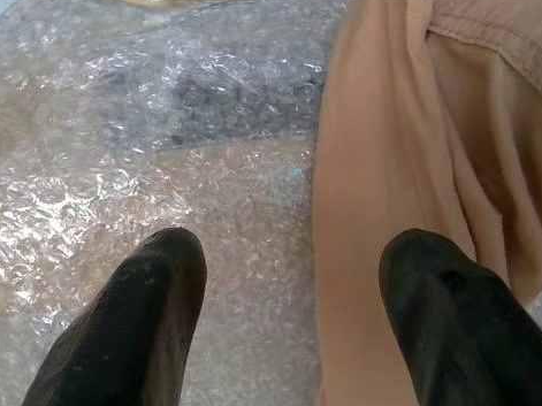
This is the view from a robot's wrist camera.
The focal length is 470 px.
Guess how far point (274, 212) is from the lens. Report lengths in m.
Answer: It's about 0.188 m away.
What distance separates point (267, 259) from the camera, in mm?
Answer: 195 mm, roughly.
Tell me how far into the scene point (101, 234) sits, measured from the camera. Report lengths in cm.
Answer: Looks like 18.6 cm.
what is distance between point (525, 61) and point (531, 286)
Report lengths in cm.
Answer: roughly 6.8 cm
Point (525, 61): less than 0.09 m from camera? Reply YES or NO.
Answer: NO
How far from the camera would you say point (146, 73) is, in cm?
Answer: About 19.8 cm from the camera.
